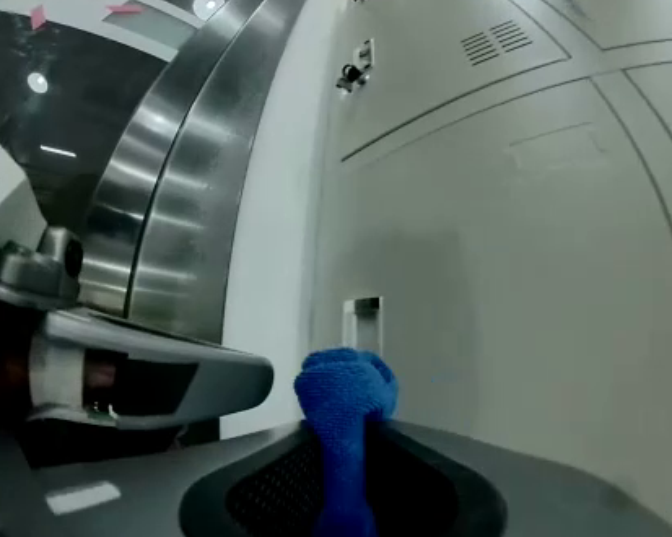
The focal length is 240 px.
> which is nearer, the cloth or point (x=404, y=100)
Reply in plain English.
Between the cloth and point (x=404, y=100), the one closer to the camera is the cloth.
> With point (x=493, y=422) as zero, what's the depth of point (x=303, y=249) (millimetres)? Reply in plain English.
Relative to the camera, point (x=303, y=249) is deeper than point (x=493, y=422) by 196mm.
